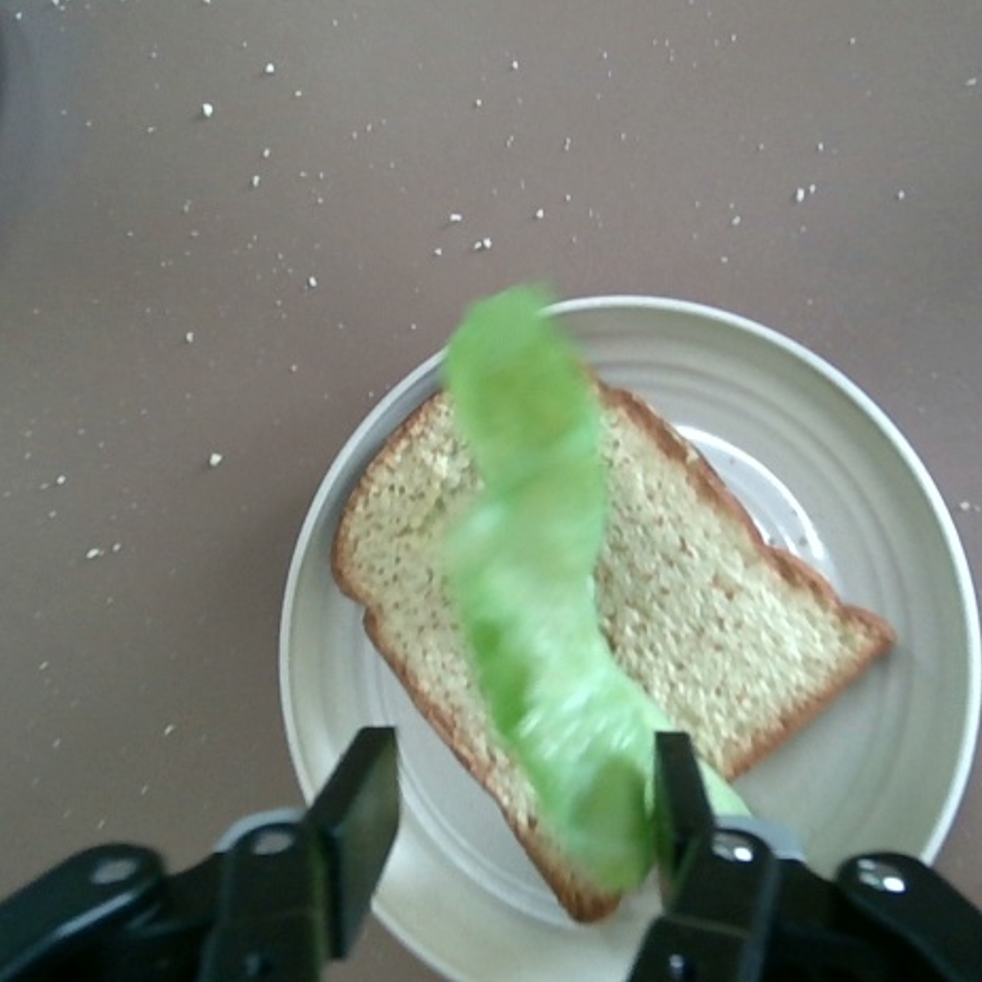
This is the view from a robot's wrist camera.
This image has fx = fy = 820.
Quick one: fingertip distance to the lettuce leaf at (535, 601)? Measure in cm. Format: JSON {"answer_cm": 3.8}
